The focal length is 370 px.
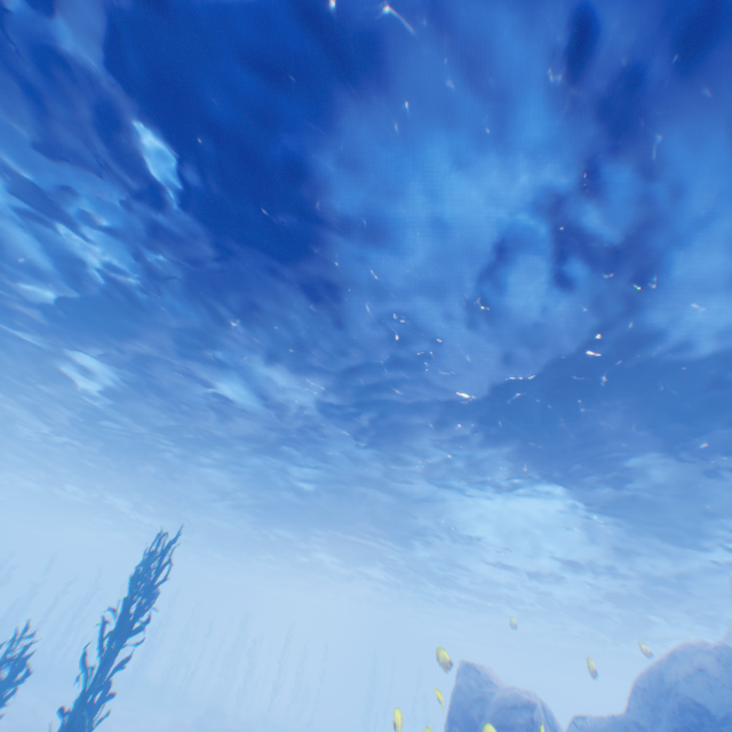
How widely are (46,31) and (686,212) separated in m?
10.8

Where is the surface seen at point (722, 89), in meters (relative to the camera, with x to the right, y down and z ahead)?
(4.67, -3.62, 4.80)

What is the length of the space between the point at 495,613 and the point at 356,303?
130 feet

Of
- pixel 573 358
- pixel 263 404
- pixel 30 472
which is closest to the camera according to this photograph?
pixel 573 358

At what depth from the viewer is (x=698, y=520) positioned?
13.6m

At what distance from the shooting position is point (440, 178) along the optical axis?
6355 millimetres

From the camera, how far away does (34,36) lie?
598 cm

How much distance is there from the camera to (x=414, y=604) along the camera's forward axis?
4209cm

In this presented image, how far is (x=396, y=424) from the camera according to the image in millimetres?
12883

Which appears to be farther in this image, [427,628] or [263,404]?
[427,628]

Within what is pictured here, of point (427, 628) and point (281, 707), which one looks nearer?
point (281, 707)

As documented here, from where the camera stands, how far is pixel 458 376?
10242 millimetres

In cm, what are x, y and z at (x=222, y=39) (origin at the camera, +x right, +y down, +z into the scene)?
(-215, -490, 549)

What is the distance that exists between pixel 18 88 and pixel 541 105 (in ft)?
29.8

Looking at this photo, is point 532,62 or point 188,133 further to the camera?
point 188,133

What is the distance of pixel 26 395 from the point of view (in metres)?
17.9

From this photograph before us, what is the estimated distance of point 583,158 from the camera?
569 cm

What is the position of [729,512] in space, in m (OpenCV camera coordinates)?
(12.65, 5.12, 12.75)

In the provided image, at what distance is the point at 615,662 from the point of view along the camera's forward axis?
44125mm

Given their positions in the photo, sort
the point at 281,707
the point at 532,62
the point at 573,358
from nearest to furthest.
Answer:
1. the point at 532,62
2. the point at 573,358
3. the point at 281,707

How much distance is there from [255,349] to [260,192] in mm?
5093

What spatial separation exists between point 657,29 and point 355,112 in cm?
400

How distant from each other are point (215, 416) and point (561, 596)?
26.8 meters
